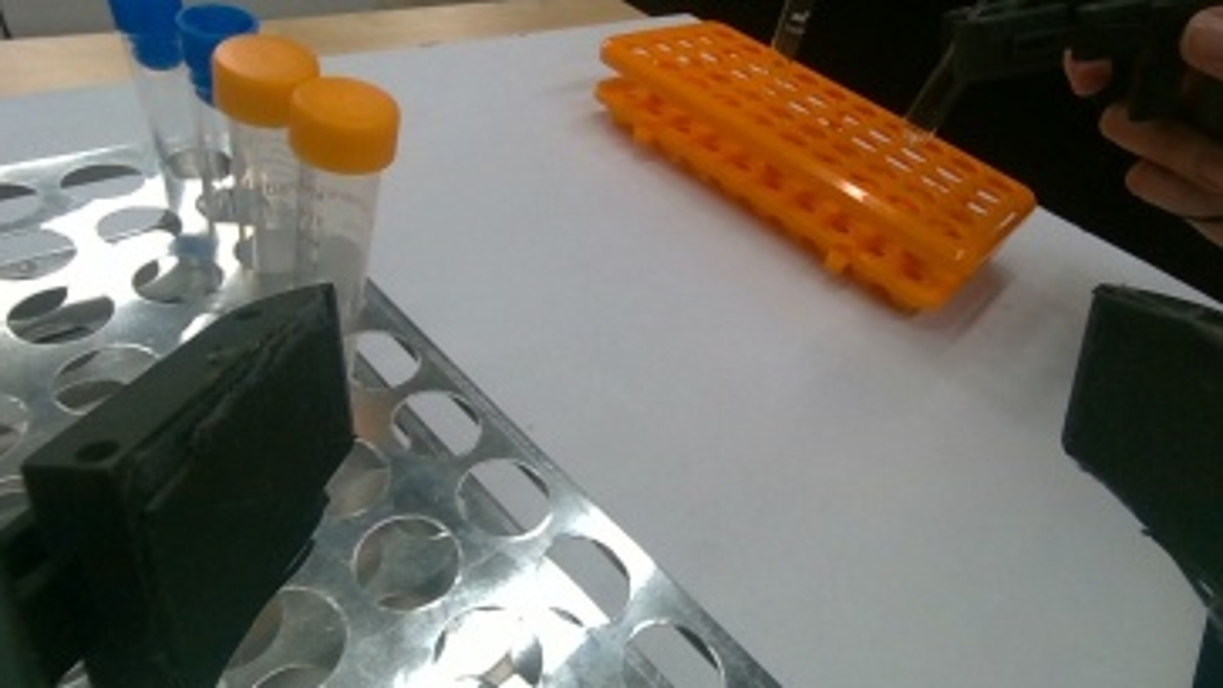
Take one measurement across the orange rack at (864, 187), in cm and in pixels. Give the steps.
Actual size: about 23.6 cm
Edges: (605, 51), (983, 258)
Apparent size = sqrt((983 - 605)^2 + (258 - 51)^2) = 431 px
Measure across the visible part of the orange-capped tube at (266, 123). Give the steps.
Actual size: about 5.6 cm
Edges: (266, 35), (266, 271)
Apparent size = 271 - 35 = 236 px
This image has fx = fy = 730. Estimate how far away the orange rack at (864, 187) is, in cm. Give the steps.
Distance from the camera = focal length * actual size / apparent size = 730 * 23.6 / 431 = 40.0 cm
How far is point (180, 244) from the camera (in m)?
0.182
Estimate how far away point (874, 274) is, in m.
0.365
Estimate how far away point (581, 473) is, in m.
0.251
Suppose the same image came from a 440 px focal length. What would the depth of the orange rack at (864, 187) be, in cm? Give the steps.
Distance from the camera = focal length * actual size / apparent size = 440 * 23.6 / 431 = 24.1 cm
